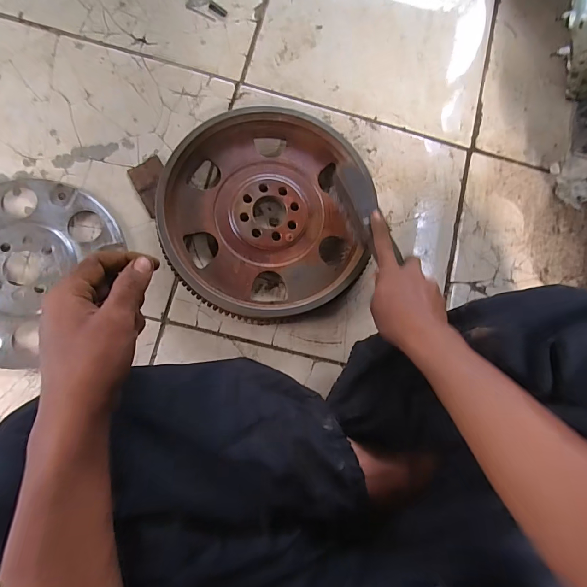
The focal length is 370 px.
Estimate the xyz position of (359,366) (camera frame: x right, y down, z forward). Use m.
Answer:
(0.088, 0.097, 0.493)

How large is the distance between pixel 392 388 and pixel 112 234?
17.32 inches

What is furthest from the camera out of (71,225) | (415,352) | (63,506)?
(71,225)

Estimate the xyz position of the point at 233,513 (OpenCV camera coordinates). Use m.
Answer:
(-0.052, 0.192, 0.321)

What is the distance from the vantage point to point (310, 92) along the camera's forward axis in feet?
2.002

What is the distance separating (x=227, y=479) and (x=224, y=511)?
24 mm

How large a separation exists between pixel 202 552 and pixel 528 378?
33.7cm

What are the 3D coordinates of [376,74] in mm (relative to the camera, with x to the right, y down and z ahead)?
(142, -373, 629)

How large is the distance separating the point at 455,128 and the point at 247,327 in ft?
1.597

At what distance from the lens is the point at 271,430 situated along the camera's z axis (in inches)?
15.23

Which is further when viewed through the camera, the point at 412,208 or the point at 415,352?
the point at 412,208

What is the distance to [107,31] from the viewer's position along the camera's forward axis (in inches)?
23.05

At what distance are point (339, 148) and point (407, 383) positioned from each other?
1.151ft

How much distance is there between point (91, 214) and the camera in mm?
542

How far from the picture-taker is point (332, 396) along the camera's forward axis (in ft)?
1.555

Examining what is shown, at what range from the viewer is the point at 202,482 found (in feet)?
1.020

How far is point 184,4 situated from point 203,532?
74.3 cm

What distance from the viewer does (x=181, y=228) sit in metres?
0.527

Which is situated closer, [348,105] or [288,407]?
[288,407]

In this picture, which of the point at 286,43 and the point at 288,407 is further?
the point at 286,43

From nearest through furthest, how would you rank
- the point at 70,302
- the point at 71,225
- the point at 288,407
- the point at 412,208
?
1. the point at 70,302
2. the point at 288,407
3. the point at 71,225
4. the point at 412,208

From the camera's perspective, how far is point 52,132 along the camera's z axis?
55.5 centimetres

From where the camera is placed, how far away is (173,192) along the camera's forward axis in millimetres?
523
